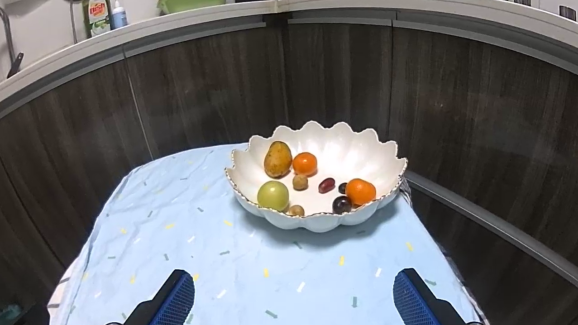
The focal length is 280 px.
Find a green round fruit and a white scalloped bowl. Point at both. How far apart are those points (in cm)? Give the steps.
Green round fruit: at (272, 195), depth ≈ 40.3 cm
White scalloped bowl: at (346, 155), depth ≈ 52.1 cm
Gap across the image ≈ 15.1 cm
Depth gap = 52.1 - 40.3 = 11.8 cm
Total distance = √(gap across the image² + depth gap²) = √(15.1² + 11.8²) = 19.2 cm
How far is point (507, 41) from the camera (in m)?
0.289
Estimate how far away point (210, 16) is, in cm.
56.7
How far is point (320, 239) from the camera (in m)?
0.380
